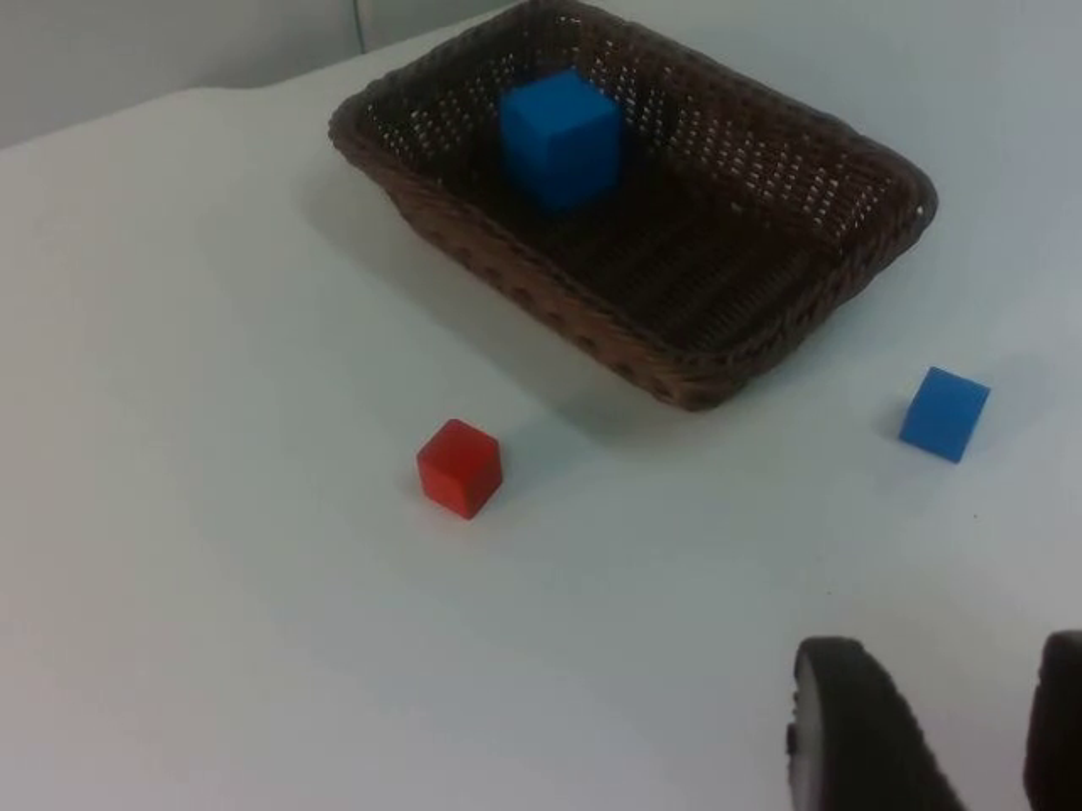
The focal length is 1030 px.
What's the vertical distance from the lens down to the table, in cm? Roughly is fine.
about 39 centimetres
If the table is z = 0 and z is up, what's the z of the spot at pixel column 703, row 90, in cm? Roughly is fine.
about 7 centimetres
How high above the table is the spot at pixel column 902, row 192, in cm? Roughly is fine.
about 7 centimetres
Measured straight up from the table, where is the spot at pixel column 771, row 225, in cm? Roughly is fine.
about 2 centimetres
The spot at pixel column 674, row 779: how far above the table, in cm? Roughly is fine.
about 0 centimetres
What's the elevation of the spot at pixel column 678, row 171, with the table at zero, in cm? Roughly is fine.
about 2 centimetres
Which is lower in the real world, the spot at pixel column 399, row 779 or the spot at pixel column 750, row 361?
the spot at pixel column 399, row 779
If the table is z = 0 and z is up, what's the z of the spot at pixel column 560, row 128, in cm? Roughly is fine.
about 7 centimetres
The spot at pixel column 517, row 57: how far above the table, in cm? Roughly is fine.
about 5 centimetres
